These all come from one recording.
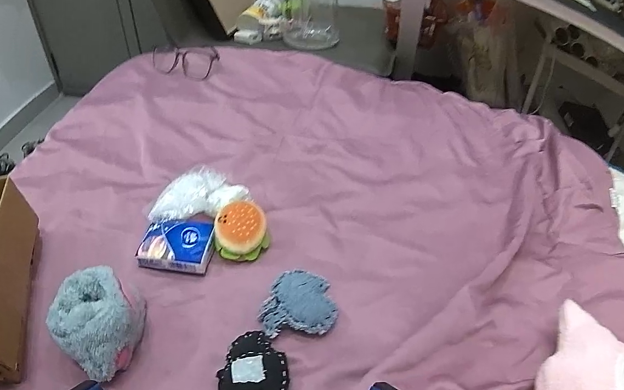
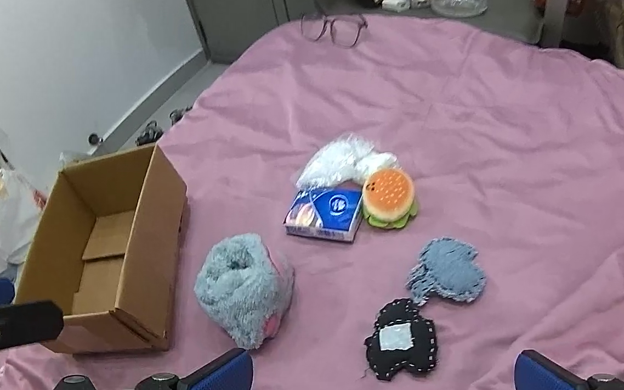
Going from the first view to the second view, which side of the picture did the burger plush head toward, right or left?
right
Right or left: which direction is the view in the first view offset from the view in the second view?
right
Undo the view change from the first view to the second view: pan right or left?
right
